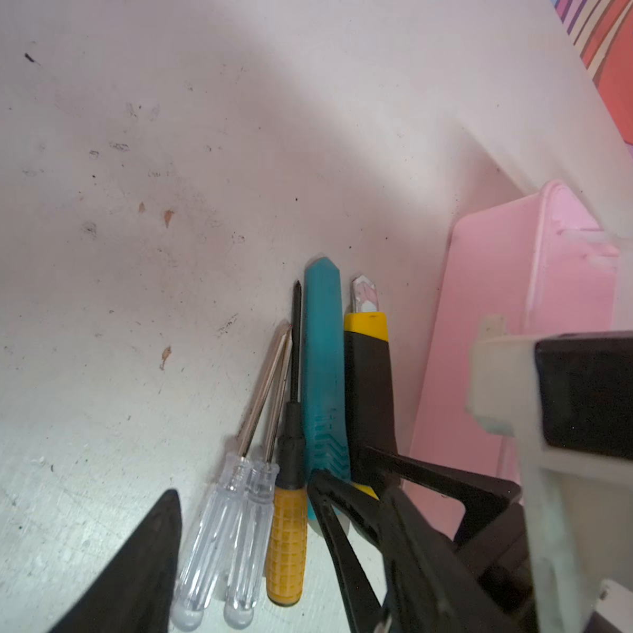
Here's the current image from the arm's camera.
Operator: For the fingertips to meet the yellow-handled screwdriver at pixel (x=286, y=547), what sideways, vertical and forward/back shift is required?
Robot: It needs 0.5cm right, 9.9cm down and 5.3cm forward.
